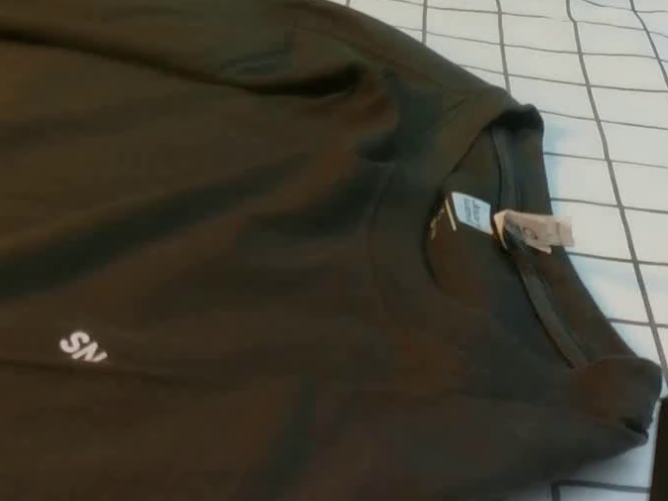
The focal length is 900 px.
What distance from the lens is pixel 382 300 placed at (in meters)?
0.34

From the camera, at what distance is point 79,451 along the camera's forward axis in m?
0.29

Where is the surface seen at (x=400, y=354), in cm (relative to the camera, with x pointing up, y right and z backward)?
(-3.7, 2.4, -32.1)

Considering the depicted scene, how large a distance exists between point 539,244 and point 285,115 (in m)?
0.15

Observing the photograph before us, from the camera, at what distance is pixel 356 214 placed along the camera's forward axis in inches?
15.00

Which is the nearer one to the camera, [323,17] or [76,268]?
[76,268]

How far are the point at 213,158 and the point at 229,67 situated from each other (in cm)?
7.7

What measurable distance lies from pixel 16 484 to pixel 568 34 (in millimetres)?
416

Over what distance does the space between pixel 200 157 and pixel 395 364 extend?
14.7 cm

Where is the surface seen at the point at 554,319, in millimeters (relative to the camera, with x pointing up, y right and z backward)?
(-27, 84, -340)

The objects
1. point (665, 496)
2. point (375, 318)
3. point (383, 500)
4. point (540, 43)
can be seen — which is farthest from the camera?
point (540, 43)

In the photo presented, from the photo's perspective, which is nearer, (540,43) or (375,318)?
(375,318)

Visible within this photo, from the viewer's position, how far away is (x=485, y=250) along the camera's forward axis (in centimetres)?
36.3

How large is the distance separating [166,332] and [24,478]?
0.224ft

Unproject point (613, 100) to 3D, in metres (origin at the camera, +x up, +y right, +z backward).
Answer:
(0.085, 0.157, -0.491)

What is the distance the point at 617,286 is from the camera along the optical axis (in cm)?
36.4

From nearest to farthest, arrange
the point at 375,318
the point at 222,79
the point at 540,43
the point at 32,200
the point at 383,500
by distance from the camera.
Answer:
the point at 383,500, the point at 375,318, the point at 32,200, the point at 222,79, the point at 540,43

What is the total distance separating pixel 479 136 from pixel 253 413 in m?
0.20

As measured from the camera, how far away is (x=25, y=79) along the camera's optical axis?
0.45 metres

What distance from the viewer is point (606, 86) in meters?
0.50

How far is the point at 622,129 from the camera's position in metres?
0.47

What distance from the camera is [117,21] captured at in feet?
1.61

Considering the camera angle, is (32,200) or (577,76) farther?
(577,76)
